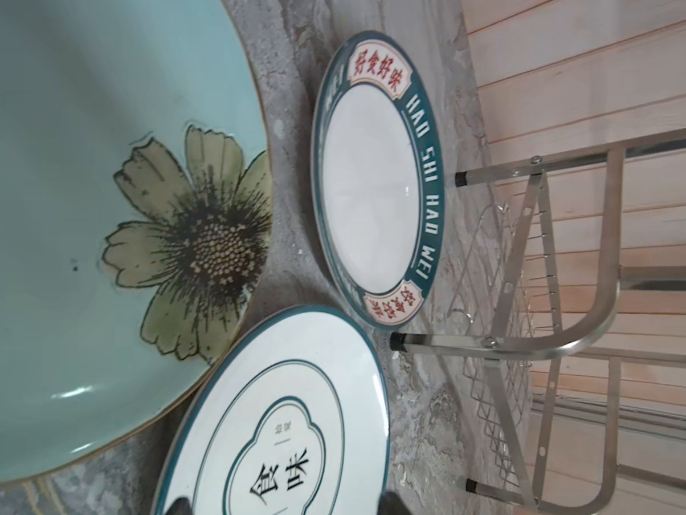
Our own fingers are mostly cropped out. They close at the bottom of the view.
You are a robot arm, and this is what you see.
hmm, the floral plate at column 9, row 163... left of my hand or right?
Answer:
Left.
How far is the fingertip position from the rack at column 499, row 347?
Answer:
Approx. 24.3cm.
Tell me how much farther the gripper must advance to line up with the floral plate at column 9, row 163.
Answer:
Approx. 7.0cm.
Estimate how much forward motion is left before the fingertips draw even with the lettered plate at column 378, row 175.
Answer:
Approx. 24.5cm.
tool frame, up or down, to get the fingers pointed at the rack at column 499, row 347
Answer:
Down.
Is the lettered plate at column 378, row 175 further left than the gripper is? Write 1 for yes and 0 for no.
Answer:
0
